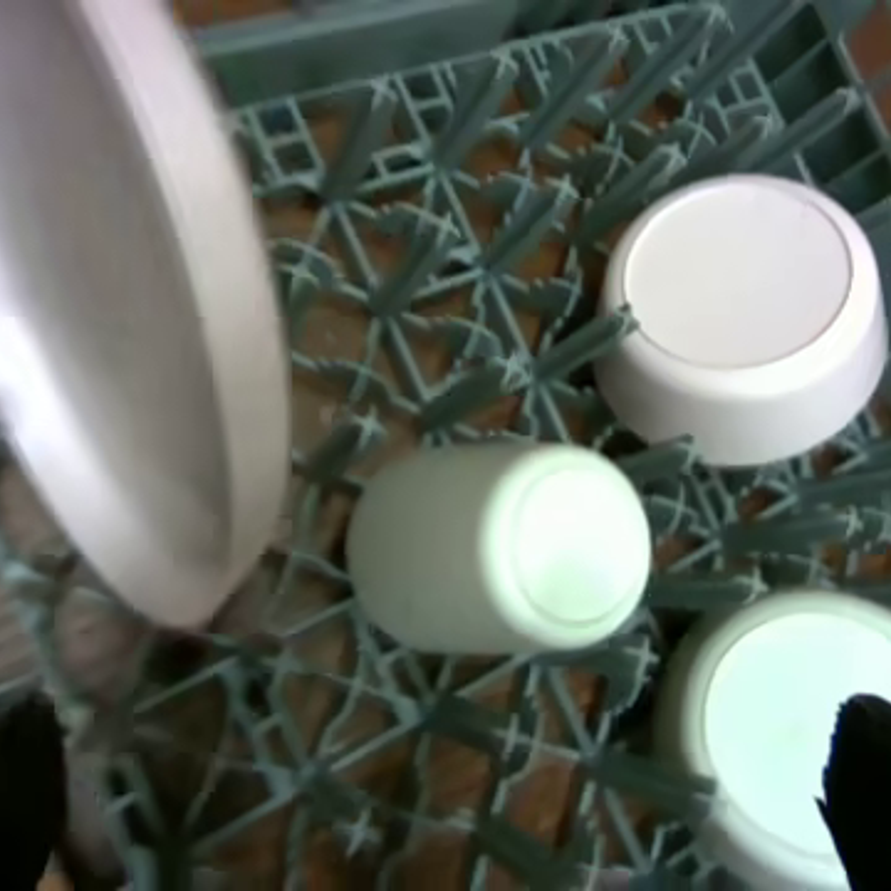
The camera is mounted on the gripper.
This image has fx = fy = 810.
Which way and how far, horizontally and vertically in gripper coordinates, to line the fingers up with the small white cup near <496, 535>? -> 13mm right; 40mm down
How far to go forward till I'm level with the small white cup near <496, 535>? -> approximately 113mm
